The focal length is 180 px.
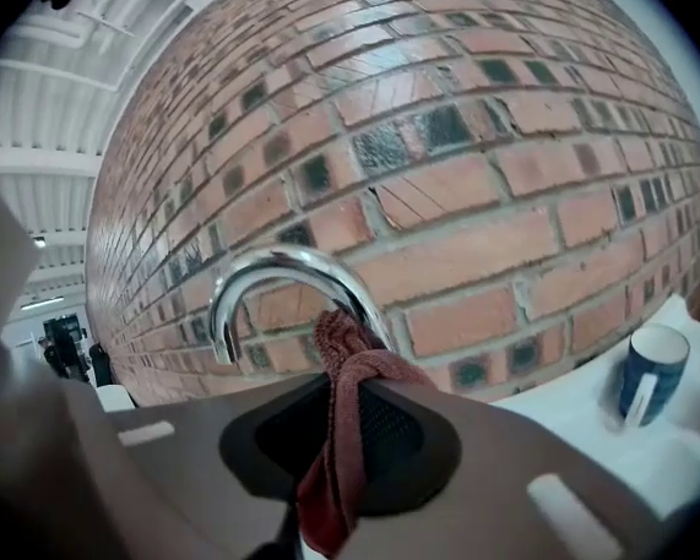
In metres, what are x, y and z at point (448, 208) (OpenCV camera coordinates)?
(0.090, -0.066, 0.154)

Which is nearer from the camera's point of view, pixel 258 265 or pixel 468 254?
pixel 258 265

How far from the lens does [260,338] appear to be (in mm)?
233

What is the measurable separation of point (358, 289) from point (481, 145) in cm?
18.6

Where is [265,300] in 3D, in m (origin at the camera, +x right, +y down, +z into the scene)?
(-0.107, 0.026, 0.220)

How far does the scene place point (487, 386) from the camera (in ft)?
0.529

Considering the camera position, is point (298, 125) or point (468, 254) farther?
point (298, 125)

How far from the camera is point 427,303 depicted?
0.170 metres

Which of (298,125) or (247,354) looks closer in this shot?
(298,125)

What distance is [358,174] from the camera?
0.558 feet

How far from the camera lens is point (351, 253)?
7.23 inches

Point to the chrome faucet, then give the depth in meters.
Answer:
(280, 261), 0.106 meters

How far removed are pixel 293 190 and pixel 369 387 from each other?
20.0 centimetres

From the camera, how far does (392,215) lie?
0.168 meters

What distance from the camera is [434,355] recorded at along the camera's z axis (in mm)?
174

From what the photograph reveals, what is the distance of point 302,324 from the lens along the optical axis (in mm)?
210

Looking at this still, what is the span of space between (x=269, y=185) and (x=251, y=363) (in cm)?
25.0

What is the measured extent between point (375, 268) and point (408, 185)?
0.086 meters

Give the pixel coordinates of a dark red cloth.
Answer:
(332, 476)
